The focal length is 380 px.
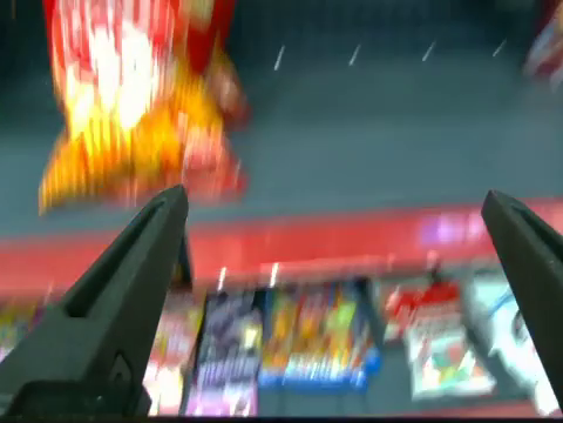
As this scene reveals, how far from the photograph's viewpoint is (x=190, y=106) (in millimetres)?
250

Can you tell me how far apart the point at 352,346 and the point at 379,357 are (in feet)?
0.145

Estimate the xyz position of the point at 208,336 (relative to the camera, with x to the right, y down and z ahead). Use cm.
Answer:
(-10.0, 17.5, 54.6)

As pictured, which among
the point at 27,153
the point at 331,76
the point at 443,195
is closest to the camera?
the point at 443,195

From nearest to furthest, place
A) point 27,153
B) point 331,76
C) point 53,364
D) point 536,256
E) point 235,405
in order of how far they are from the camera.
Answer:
point 53,364 < point 536,256 < point 27,153 < point 331,76 < point 235,405

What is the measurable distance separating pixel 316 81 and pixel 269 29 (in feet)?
0.251

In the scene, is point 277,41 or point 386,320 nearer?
point 277,41

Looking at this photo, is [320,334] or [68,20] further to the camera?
[320,334]

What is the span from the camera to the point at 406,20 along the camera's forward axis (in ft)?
1.334

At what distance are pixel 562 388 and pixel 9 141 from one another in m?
0.396

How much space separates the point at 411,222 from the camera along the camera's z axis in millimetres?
233

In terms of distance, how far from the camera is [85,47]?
24.3 centimetres

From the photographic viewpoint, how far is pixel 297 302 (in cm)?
54.2

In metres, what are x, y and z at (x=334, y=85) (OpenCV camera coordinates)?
(0.054, -0.123, 0.382)

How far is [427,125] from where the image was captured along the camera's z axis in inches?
12.34

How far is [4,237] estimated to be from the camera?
245mm

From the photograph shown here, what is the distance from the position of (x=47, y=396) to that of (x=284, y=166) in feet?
0.737

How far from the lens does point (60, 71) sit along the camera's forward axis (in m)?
0.250

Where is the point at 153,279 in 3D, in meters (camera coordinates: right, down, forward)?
(-0.031, 0.017, 0.099)

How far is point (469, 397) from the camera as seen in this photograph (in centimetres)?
45.9

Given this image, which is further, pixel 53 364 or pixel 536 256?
pixel 536 256

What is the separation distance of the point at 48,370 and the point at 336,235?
18.3cm

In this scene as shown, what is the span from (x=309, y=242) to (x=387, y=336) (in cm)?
35.1
